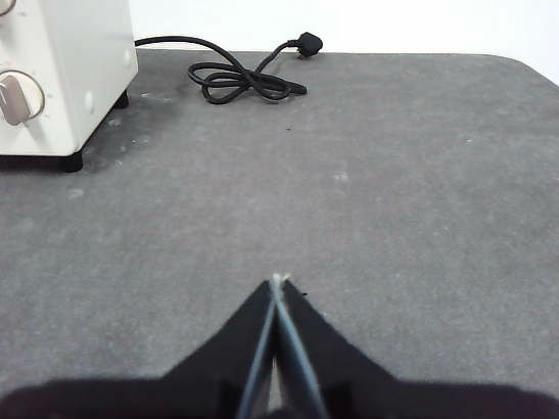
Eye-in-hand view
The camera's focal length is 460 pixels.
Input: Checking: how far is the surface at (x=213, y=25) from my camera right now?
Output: Close to 27.6 inches.
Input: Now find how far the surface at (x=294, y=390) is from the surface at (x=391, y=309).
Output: About 8.1 inches, straight-line.
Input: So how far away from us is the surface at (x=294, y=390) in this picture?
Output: 3.8 inches.
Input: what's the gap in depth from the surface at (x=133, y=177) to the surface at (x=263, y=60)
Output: The gap is 9.3 inches.
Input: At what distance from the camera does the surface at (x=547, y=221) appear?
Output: I'd say 14.5 inches.
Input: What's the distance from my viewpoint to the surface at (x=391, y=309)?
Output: About 11.3 inches.
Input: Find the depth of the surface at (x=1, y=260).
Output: I'd say 12.1 inches.
